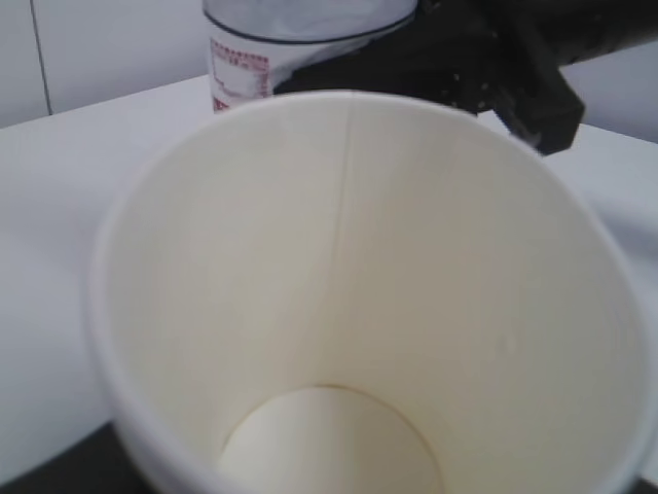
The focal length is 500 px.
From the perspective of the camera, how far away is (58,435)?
6.94 inches

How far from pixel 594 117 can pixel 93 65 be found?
1.730 ft

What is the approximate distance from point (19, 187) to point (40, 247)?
7.0cm

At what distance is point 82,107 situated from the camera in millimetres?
426

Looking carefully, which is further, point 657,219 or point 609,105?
point 609,105

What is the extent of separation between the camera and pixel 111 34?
0.44 metres

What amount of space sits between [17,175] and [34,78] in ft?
0.37

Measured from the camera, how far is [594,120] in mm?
586

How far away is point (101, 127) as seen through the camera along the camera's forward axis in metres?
0.40

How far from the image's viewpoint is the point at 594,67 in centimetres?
56.5

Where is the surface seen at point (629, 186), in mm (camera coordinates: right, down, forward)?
(255, -37, 432)

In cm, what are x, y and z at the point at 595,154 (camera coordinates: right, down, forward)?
(25.6, -7.2, 49.0)

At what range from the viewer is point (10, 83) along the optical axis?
37.8 cm

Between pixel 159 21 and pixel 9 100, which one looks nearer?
pixel 9 100

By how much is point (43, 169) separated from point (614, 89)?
0.56m

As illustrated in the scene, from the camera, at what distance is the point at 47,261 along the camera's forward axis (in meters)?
0.26

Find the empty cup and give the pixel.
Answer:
[360, 298]

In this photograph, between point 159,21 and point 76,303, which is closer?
point 76,303
